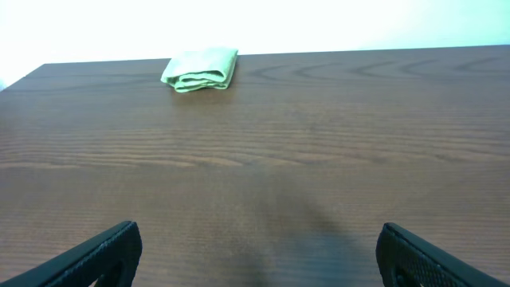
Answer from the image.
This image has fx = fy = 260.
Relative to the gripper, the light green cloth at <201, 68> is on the left.
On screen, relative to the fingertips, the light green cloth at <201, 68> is higher.
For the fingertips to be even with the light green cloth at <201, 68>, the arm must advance 39.7cm.
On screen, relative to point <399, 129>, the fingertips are lower.
